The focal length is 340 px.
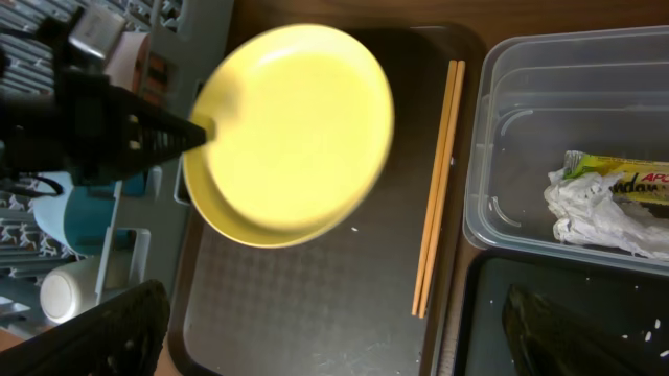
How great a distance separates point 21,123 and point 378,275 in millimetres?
293

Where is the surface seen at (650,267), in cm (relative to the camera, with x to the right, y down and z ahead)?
(22.5, 5.7, 23.7)

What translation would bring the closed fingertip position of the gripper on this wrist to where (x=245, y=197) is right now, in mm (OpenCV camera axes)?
(-76, -25, 206)

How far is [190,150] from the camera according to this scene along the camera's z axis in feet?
1.048

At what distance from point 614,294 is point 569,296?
0.094ft

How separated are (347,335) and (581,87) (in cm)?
29.1

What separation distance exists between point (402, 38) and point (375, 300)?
261 millimetres

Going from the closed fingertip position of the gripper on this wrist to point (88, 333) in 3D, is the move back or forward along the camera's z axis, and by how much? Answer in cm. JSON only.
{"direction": "back", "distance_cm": 2.2}

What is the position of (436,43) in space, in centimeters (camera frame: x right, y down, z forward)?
(10.3, -14.0, 33.0)

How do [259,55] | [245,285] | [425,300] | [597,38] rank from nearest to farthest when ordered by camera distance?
1. [597,38]
2. [425,300]
3. [259,55]
4. [245,285]

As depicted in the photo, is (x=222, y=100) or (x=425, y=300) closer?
(x=425, y=300)

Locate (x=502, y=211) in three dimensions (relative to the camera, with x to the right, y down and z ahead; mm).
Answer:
(144, 21, 284)

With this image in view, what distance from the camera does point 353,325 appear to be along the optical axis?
0.320 meters

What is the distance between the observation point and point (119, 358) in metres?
0.086

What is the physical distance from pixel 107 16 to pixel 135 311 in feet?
0.849

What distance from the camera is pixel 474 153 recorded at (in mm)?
295

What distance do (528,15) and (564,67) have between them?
81 millimetres

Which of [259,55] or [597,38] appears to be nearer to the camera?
[597,38]

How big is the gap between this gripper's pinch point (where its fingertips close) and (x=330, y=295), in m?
0.250

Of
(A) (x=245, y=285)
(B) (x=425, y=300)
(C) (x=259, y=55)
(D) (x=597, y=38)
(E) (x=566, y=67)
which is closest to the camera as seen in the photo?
(D) (x=597, y=38)

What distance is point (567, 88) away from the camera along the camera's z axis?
0.271 m

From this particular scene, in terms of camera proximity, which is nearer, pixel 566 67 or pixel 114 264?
pixel 566 67

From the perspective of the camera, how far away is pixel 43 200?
1.056 ft

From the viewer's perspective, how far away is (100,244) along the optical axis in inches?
13.63

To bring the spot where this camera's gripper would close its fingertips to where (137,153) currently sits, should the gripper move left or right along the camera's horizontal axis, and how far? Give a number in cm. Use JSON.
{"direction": "left", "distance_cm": 14.8}

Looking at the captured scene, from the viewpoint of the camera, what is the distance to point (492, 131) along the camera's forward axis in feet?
0.972

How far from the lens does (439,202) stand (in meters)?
0.305
